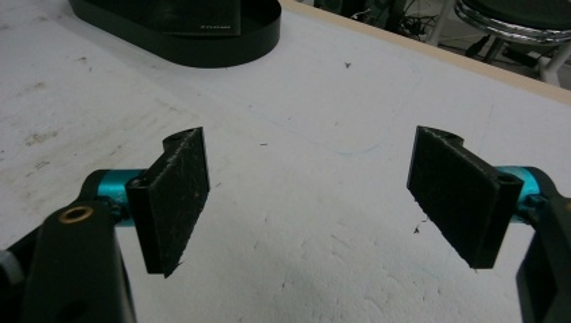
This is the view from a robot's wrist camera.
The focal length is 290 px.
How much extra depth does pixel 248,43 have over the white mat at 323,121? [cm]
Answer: 4.2 centimetres.
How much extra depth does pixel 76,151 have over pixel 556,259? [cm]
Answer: 15.3 centimetres.
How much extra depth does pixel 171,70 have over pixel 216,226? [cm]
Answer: 11.0 centimetres.
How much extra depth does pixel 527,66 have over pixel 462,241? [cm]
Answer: 153.3 centimetres.
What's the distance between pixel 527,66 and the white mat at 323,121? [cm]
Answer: 196.6 centimetres.
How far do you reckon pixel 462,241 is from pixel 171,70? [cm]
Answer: 28.6 centimetres.
